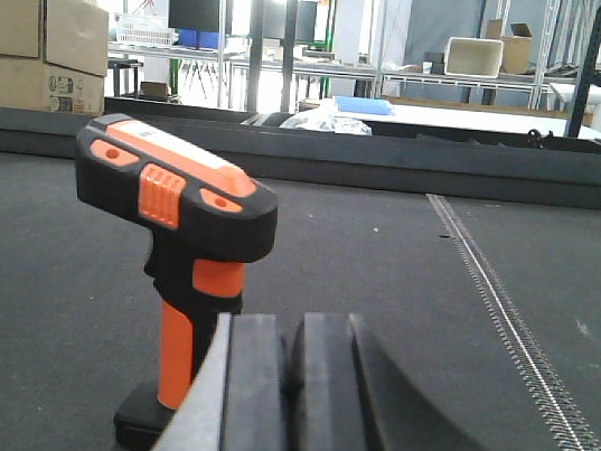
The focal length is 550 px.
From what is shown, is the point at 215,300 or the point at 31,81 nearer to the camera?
the point at 215,300

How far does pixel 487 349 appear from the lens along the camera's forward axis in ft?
1.566

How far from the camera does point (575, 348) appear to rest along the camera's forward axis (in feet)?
1.620

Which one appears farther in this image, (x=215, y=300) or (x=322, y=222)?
(x=322, y=222)

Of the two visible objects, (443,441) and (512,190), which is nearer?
(443,441)

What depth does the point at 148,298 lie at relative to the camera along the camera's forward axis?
511 mm

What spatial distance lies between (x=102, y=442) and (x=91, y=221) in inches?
15.61

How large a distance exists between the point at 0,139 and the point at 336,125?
925 millimetres

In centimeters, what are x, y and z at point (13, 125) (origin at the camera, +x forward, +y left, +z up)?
(94.0, 49.0, 17.1)

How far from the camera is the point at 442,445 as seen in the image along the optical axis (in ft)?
0.258

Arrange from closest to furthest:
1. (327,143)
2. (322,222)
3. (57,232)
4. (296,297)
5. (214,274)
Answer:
(214,274) < (296,297) < (57,232) < (322,222) < (327,143)

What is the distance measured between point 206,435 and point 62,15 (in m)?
1.072

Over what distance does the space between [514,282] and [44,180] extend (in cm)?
66.4

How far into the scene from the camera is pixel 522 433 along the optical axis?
381mm

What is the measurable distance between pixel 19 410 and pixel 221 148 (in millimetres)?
634

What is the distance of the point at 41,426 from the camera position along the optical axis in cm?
34.6

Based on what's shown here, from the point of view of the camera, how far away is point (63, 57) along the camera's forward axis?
1003mm

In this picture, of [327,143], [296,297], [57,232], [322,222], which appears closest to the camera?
[296,297]

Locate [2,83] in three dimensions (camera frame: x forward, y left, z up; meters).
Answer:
(0.949, 0.515, 0.247)

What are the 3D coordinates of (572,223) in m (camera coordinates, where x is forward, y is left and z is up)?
(0.841, -0.404, 0.004)

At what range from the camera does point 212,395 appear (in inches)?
3.56

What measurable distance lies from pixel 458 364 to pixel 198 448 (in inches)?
16.05

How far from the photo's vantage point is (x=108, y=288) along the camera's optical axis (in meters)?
0.523
